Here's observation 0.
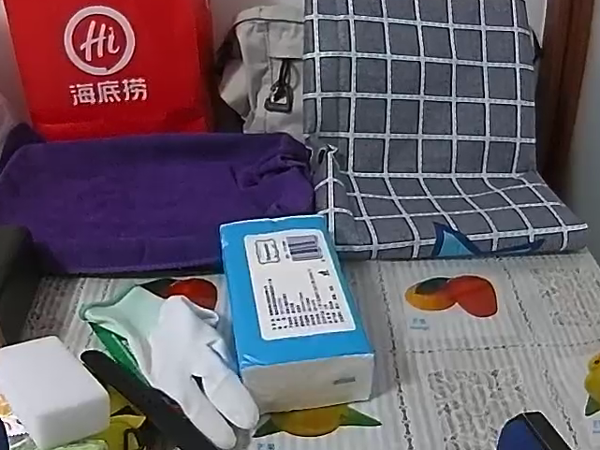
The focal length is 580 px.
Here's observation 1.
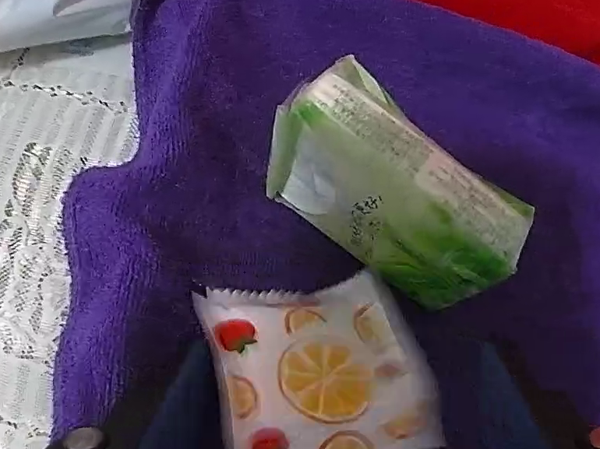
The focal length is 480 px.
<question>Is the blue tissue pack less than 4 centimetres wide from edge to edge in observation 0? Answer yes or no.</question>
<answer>no</answer>
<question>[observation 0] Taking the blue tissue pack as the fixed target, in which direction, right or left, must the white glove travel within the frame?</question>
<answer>right</answer>
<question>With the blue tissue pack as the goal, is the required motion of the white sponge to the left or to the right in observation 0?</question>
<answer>right</answer>
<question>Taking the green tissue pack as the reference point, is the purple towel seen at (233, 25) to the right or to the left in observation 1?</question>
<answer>left</answer>
